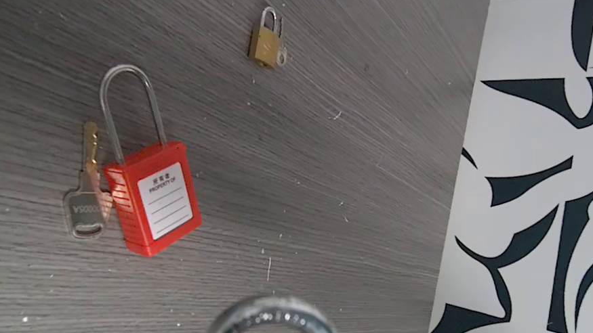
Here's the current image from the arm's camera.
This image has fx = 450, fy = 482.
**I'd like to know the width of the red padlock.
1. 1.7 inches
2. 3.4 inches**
1

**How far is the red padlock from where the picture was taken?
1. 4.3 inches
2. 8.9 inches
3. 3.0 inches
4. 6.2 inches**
2

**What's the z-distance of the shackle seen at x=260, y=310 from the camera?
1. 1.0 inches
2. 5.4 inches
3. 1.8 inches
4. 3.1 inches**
4

